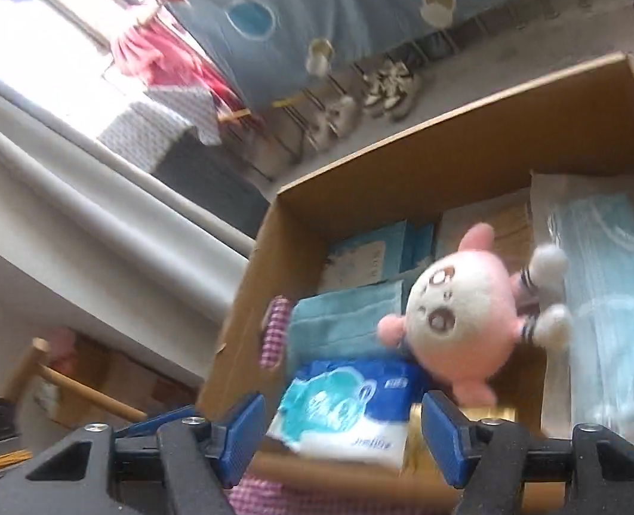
**Question:** What's nearer the camera in this picture, the spot at pixel 322,129 or the spot at pixel 449,188?
**Answer:** the spot at pixel 449,188

**Question:** What's the range from the camera to the spot at pixel 123,311? Say it as you would aloud.
**Answer:** one thousand one hundred ninety-four millimetres

**Question:** Estimate the distance that separates the spot at pixel 333,447 and the spot at pixel 612,219. Say it as you would aloud.
**Answer:** two hundred sixty-four millimetres

**Question:** Report the point-to-point distance between the spot at pixel 302,104 and the spot at pixel 123,311. Say it as you would aloud.
**Answer:** one thousand two hundred seventy-three millimetres

**Question:** The spot at pixel 302,104: less than 3000 millimetres from camera? Return a boolean.
**Answer:** true

